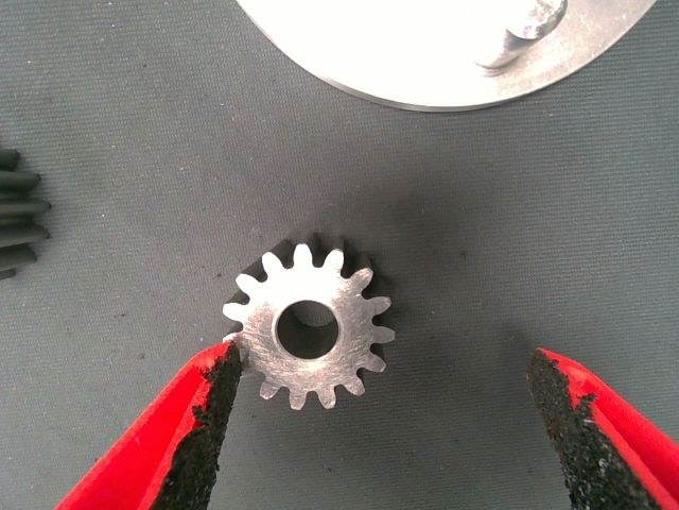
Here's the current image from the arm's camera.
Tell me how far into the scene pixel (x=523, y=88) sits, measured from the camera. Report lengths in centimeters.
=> ~10.5 centimeters.
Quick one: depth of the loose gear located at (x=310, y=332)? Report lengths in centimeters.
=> ~11.4 centimeters.
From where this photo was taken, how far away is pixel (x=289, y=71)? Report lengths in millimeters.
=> ~110 millimeters.
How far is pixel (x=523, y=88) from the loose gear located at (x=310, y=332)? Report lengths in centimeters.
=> ~8.5 centimeters.
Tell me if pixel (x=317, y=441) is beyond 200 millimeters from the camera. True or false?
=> False.
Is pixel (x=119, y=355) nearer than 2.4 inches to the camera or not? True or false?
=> False.
